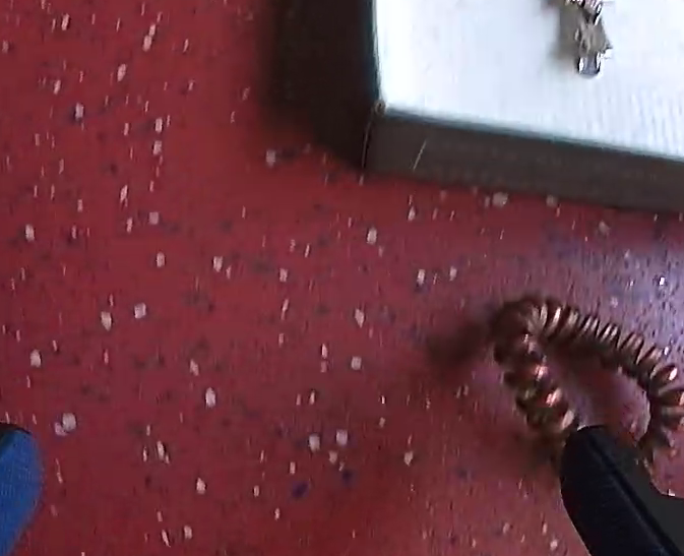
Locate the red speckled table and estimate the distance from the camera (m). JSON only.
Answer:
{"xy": [88, 163], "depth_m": 0.160}

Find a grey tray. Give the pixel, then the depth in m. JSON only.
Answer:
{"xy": [680, 174], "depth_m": 0.138}

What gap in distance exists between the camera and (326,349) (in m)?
0.151

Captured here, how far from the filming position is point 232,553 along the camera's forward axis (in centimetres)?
13.8

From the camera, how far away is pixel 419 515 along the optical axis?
142 millimetres

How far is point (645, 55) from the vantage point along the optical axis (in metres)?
0.177

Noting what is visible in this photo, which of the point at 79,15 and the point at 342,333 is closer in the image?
the point at 342,333

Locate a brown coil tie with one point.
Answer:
(567, 367)

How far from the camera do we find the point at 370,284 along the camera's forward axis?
0.156m

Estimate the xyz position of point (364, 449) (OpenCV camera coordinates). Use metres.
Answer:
(0.006, 0.041, 0.146)

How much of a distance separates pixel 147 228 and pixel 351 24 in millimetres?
84

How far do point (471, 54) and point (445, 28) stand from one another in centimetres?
1.1

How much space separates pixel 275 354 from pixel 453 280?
0.048 metres

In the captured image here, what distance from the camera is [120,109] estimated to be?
165mm

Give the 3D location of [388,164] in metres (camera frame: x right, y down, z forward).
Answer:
(0.012, -0.028, 0.151)

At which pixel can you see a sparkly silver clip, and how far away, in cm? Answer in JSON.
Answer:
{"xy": [581, 1], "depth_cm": 17.3}

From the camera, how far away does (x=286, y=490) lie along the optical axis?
142mm

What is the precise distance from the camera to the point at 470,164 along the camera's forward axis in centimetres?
14.7

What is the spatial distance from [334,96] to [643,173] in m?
0.086

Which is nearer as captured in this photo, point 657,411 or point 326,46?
point 657,411

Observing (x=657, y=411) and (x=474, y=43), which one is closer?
(x=657, y=411)
